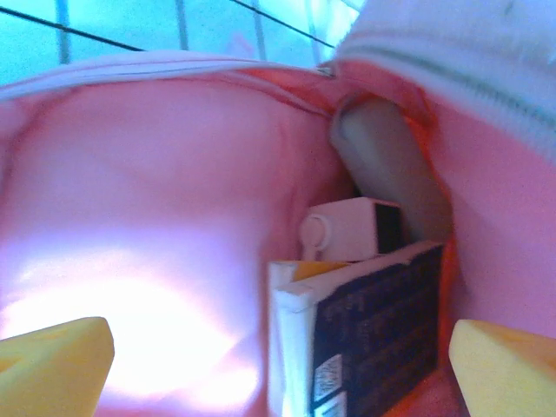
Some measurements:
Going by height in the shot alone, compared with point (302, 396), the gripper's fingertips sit higher.
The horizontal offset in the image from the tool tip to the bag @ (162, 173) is 9 cm to the left.
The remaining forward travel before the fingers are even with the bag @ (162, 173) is 19 cm.
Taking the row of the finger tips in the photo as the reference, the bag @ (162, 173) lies above it.
